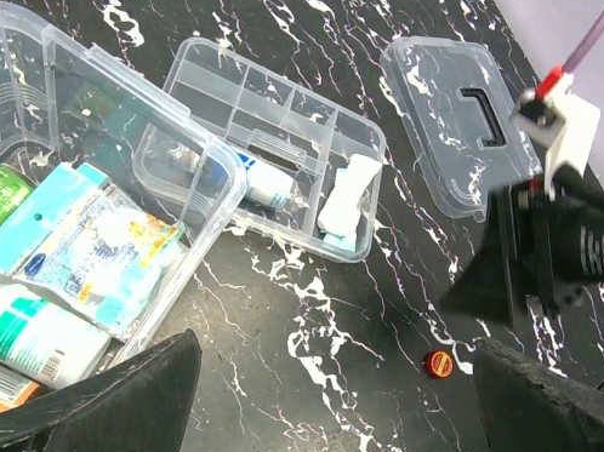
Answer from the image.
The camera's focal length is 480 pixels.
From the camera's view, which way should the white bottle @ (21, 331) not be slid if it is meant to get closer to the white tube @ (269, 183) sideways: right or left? left
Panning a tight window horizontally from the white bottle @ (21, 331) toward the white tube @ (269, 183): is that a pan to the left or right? right
